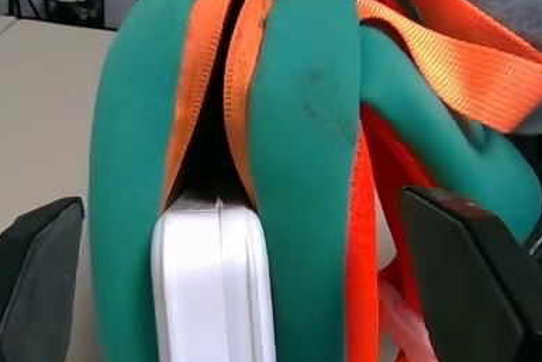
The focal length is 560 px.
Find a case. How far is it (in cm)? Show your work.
Location: (214, 314)
Opposite edges: (157, 324), (272, 314)
Span in pixels = √((272 − 157)² + (324 − 314)²) = 115 px
Actual span ≈ 2.9 cm
Depth = focal length × actual span / span in pixels = 560 × 2.9 / 115 = 14.1 cm
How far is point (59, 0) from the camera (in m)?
2.36
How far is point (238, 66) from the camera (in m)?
0.15
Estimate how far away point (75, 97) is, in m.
0.60
